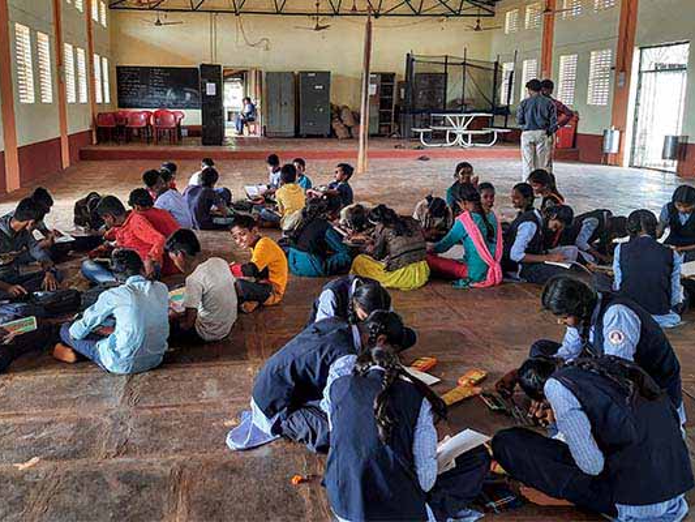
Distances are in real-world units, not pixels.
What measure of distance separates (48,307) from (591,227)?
15.3 ft

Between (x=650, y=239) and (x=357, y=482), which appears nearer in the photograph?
(x=357, y=482)

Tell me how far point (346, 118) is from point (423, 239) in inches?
639

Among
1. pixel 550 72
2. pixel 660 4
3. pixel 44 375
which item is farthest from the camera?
pixel 550 72

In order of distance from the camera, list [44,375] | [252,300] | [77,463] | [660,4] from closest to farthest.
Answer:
[77,463] → [44,375] → [252,300] → [660,4]

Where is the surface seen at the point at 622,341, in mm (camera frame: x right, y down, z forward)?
(1053, 308, 2862)

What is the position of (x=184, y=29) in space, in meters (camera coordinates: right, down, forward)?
(-4.75, -6.75, 20.79)

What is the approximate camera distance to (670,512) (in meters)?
2.63

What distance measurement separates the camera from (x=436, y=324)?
16.2 feet

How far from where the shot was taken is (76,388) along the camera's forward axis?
3704 mm

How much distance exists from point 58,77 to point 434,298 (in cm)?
1067

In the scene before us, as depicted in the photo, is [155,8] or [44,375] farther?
[155,8]

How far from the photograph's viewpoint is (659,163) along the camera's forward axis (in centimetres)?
1551

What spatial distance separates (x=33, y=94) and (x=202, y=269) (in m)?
9.05

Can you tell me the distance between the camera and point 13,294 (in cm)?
479

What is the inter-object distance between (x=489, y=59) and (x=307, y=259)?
18265 millimetres

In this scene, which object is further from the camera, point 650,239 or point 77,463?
point 650,239

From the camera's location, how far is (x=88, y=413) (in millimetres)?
3421

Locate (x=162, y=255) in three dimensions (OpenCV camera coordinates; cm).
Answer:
(-150, -5, 576)

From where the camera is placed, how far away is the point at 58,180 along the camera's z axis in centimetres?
1214

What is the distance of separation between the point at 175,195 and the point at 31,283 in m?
2.21

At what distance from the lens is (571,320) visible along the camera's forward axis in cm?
295

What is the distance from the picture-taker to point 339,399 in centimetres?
241
